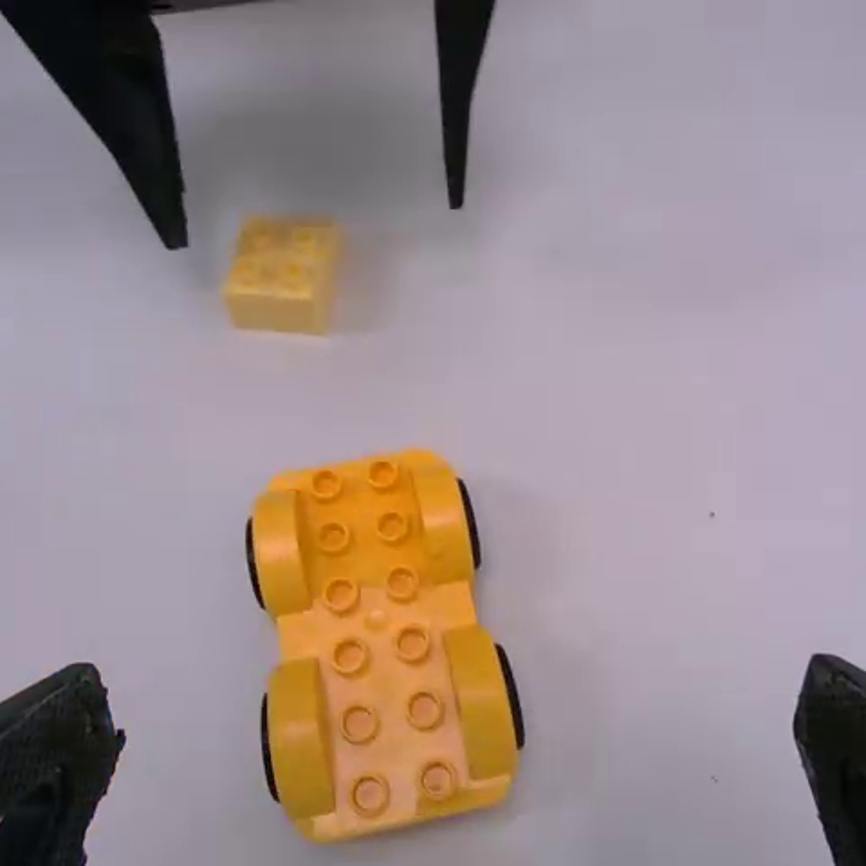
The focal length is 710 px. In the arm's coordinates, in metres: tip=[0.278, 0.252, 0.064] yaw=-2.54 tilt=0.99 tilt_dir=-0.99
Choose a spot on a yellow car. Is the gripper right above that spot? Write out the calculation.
Yellow car: pixel (394, 720)
Where the gripper would land: (448, 765)
Offset right in the image ≈ -0.013 m
Offset up in the image ≈ 0.010 m
Image right, in the arm's axes = (cos(yaw), sin(yaw)) = (cos(-2.54), sin(-2.54)) = (-0.824, -0.566)
Image up, in the arm's axes = (-sin(yaw), cos(yaw)) = (0.566, -0.824)
Move = offset right * image right + offset up * image up = -0.013 * (-0.824, -0.566) + 0.010 * (0.566, -0.824) = (0.016, -0.001) m
New position = tip + move = (0.278, 0.252) + (0.016, -0.001) = (0.294, 0.251) m
Distance to move = sqrt(0.016^2 + (-0.001)^2) = 0.016 m
Lined up (within 0.02 m)? 0.016 < 0.02, so yes
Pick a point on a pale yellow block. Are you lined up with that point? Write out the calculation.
Pale yellow block: pixel (276, 289)
Where the gripper would land: (448, 765)
Offset right in the image ≈ -0.056 m
Offset up in the image ≈ 0.144 m
Image right, in the arm's axes = (cos(yaw), sin(yaw)) = (cos(-2.54), sin(-2.54)) = (-0.824, -0.566)
Image up, in the arm's axes = (-sin(yaw), cos(yaw)) = (0.566, -0.824)
Move = offset right * image right + offset up * image up = -0.056 * (-0.824, -0.566) + 0.144 * (0.566, -0.824) = (0.128, -0.087) m
New position = tip + move = (0.278, 0.252) + (0.128, -0.087) = (0.406, 0.165) m
Distance to move = sqrt(0.128^2 + (-0.087)^2) = 0.155 m
Lined up (within 0.02 m)? 0.155 >= 0.02, so no
